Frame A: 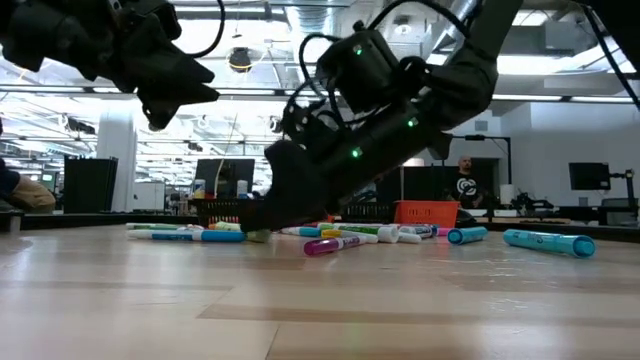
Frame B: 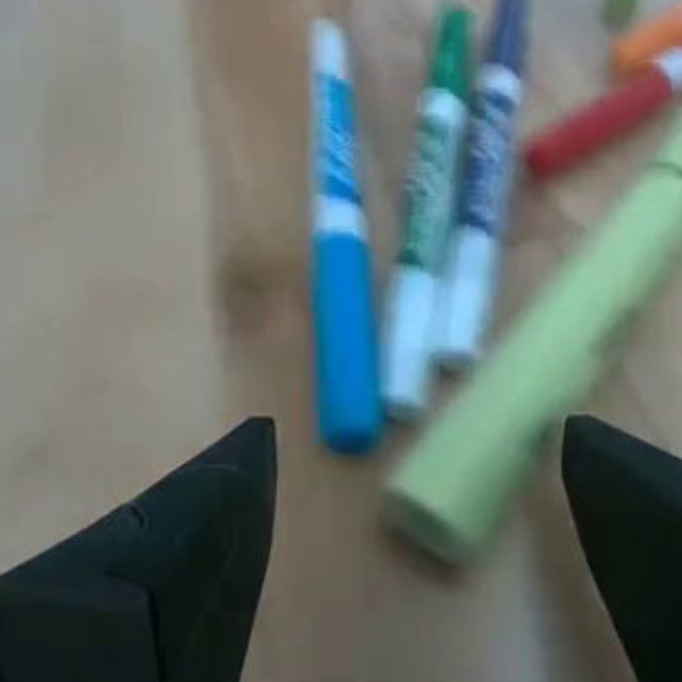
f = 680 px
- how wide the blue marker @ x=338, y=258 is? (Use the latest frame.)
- 0.012 metres
